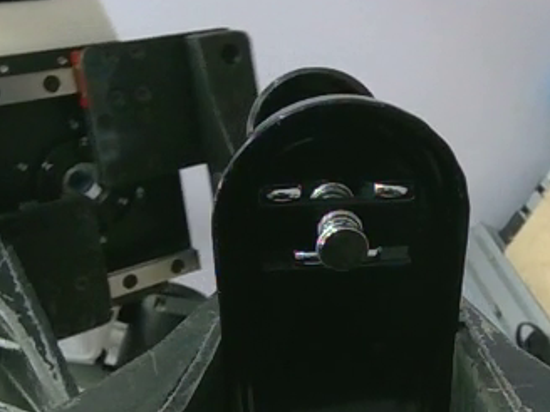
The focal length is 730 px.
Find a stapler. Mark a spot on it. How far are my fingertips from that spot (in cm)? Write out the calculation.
Where the fingertips would meet: at (339, 341), depth ≈ 14.8 cm
Stapler: at (346, 302), depth ≈ 10.8 cm
Forward = object depth - fingertip depth = 10.8 - 14.8 = -4.0 cm
Right of the fingertips ≈ 0.2 cm
Down from the fingertips ≈ -1.3 cm
Distance = √(forward² + right² + down²) = √((-4.0)² + 0.2² + (-1.3)²) = 4.2 cm
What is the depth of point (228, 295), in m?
0.11
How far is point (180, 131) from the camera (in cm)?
26.7
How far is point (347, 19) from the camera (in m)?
0.72
